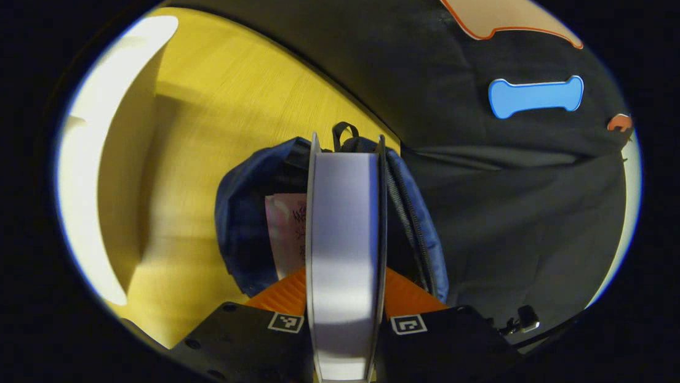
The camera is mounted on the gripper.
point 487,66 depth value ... 20 centimetres
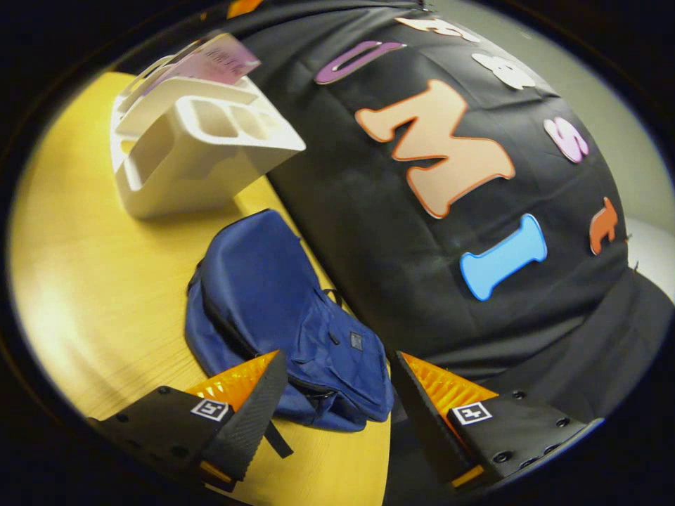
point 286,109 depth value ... 54 centimetres
